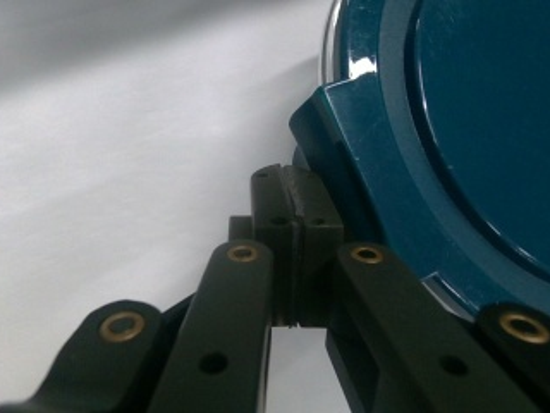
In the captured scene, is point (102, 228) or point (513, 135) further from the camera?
point (102, 228)

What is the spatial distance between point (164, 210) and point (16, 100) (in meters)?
0.065

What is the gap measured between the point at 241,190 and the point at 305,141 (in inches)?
1.64

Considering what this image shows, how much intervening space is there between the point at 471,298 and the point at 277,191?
0.055 meters

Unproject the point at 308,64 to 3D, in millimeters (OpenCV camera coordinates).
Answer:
(15, -64, 169)

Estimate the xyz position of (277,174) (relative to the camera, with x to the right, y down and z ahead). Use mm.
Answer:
(1, -10, 114)

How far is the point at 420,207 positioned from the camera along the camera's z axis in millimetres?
97

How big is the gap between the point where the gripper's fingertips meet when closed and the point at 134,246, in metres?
0.057

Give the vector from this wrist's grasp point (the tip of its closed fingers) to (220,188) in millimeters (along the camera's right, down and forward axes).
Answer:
(-21, -2, 36)

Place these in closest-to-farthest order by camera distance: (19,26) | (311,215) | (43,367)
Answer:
(311,215) < (43,367) < (19,26)

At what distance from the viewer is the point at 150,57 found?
5.79 inches

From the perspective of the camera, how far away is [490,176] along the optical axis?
0.101 meters

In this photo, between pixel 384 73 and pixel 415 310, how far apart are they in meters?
0.066

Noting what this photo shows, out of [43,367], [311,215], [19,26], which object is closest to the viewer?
[311,215]

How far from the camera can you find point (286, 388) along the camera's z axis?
13.3cm

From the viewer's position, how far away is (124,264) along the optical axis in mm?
127

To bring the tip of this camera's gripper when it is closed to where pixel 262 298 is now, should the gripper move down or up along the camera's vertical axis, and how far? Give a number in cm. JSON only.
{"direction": "down", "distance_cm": 2.1}

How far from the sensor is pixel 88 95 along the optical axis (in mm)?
136

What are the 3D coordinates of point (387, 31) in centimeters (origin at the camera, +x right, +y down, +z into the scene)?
(3.1, -4.8, 10.4)

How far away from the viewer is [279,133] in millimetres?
157

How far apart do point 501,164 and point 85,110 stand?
137mm

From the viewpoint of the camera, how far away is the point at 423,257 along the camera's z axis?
0.094 m

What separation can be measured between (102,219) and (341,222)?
0.285 ft

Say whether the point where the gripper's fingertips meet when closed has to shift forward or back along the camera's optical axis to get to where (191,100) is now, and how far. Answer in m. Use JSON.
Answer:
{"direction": "forward", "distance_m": 0.040}

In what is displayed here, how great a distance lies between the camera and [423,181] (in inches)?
3.90

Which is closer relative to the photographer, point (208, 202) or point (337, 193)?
point (337, 193)

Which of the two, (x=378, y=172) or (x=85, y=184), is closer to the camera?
(x=378, y=172)
